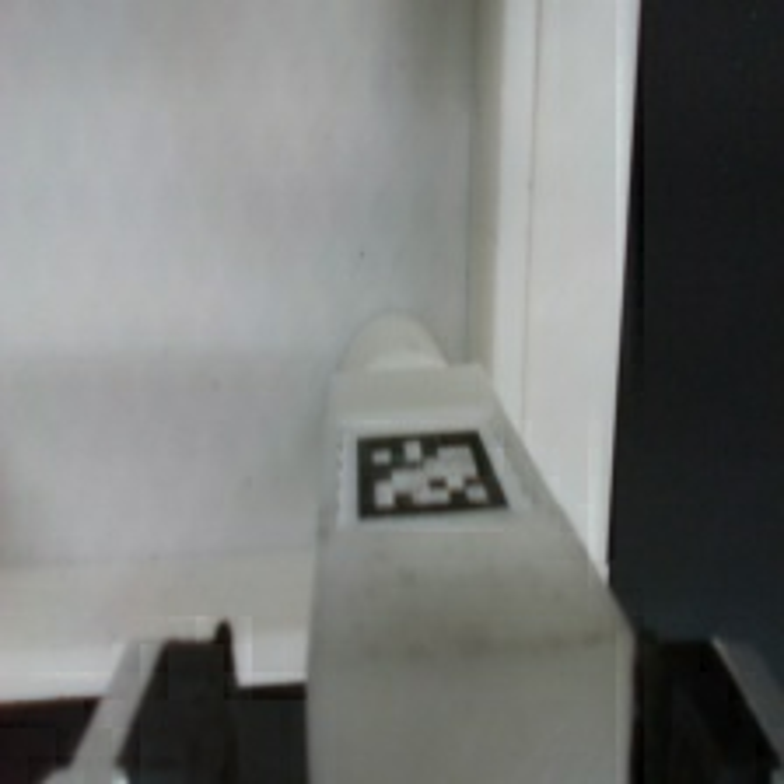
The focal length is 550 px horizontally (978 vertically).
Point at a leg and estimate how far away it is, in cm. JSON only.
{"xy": [439, 579], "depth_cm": 6.3}
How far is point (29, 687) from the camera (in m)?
0.12
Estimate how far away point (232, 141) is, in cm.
13.2
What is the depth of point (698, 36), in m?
0.14
